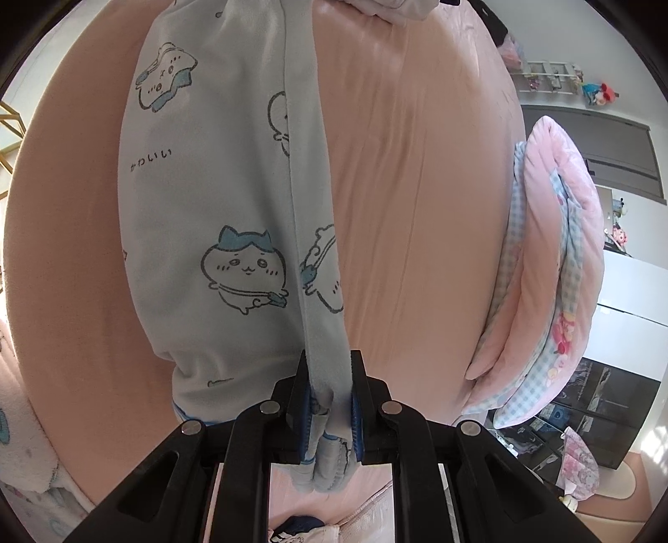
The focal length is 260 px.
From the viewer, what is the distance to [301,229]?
9.0 centimetres

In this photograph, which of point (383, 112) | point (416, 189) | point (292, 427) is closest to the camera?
point (292, 427)

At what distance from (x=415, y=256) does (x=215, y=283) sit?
23.9 cm

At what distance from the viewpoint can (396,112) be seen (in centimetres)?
21.9

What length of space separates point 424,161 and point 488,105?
454 millimetres

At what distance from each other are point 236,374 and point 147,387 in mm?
70

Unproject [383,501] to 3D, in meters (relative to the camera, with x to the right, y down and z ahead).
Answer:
(0.111, 0.477, 0.424)

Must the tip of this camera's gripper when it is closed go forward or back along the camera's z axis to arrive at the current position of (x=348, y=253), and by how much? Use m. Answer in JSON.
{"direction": "forward", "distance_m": 0.086}

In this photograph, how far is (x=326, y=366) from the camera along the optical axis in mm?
93

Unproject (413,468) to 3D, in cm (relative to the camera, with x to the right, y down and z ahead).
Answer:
(2.0, 4.5, 5.1)

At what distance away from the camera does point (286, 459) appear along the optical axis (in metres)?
0.067

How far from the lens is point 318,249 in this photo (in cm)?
9.2

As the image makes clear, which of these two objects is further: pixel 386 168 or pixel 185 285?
pixel 386 168

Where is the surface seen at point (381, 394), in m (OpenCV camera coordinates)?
(0.017, 0.038, 0.087)

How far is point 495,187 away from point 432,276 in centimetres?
39.5

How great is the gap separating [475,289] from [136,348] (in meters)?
0.576

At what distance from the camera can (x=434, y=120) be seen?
0.895 feet

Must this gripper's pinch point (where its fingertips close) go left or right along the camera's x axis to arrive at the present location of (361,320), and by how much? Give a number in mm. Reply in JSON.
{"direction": "right", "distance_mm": 25}

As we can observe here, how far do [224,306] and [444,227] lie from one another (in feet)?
1.043

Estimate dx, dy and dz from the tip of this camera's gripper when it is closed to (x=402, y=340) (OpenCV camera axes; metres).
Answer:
(0.085, 0.028, 0.182)

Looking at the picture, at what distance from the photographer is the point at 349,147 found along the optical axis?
0.622 ft

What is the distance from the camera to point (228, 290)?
10.6 cm

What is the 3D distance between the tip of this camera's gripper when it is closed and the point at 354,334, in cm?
11.4

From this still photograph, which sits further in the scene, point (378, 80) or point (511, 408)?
point (511, 408)

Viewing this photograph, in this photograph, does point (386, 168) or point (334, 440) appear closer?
point (334, 440)

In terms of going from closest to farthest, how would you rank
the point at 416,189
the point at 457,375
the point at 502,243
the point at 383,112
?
the point at 383,112
the point at 416,189
the point at 457,375
the point at 502,243

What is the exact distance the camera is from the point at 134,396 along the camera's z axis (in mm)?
113
